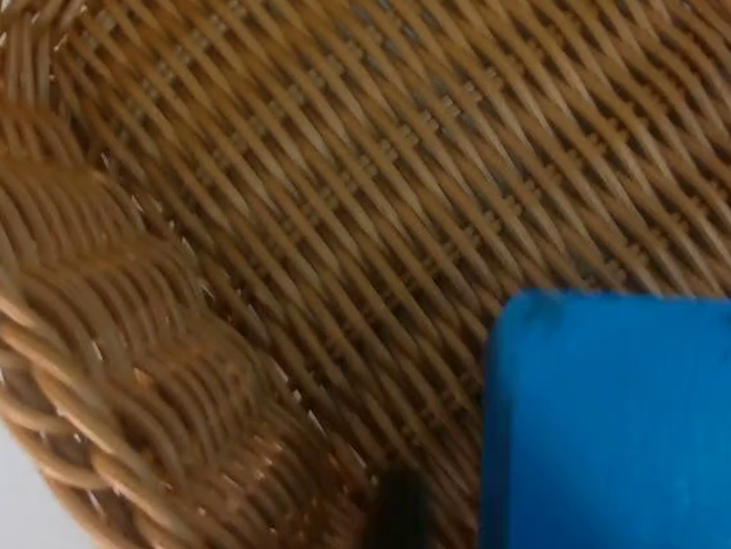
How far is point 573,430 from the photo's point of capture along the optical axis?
104 mm

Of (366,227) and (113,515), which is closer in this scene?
(113,515)

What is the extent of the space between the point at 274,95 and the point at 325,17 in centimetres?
2.1

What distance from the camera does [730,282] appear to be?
16.4 centimetres

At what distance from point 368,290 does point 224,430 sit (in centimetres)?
4.8

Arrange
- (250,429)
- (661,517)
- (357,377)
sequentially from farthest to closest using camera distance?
(357,377)
(250,429)
(661,517)

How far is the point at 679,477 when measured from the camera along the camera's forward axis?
101 millimetres

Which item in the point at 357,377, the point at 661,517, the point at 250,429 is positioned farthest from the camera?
the point at 357,377

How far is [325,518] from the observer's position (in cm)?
14.8

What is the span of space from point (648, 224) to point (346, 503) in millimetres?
85

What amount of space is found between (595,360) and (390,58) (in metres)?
0.097

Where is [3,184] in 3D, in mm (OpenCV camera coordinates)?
(-64, -16, 142)

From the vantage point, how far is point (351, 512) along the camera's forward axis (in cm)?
15.7

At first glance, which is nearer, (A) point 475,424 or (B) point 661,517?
(B) point 661,517

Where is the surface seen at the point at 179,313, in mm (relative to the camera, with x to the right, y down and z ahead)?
(-37, 8, 156)

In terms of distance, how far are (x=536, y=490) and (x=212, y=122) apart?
114mm

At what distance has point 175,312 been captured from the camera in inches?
6.11

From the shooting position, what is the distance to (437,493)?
163mm

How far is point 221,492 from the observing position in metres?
0.125

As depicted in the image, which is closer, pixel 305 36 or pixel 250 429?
pixel 250 429

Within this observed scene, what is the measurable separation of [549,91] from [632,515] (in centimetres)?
10.0

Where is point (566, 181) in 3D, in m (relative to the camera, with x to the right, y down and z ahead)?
(0.043, -0.020, 0.171)

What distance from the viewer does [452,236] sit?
170 mm
